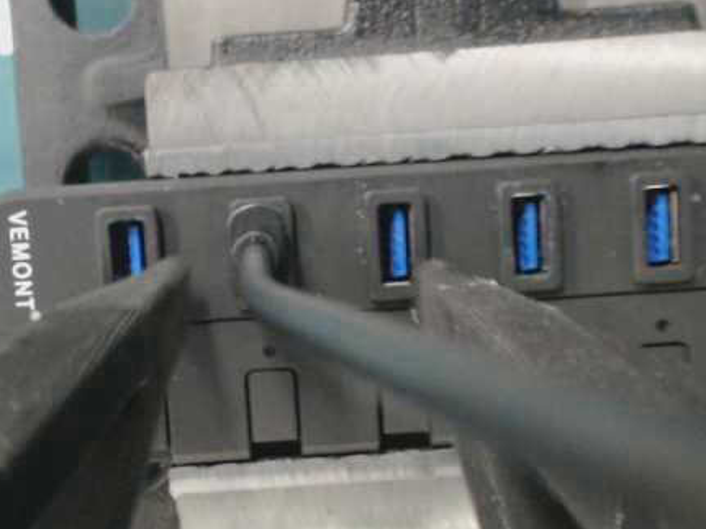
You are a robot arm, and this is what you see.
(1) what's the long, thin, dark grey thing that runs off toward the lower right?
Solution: it's a cable with its end plugged into the hub.
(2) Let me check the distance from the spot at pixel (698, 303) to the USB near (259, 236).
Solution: Roughly 7.0 cm.
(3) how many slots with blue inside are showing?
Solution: four of them
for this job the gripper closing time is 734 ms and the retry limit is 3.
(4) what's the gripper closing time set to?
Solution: the gripper closing time is 734 ms.
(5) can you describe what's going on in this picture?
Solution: a black vemont usb hub sits between silvery metal pieces, with a cable plugged into one of its ports. the other ports in view are empty and blue inside. two dark gripper fingers reach in from the bottom, on either side of the cable.
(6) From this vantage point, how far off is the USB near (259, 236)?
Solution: Maybe 15.9 cm.
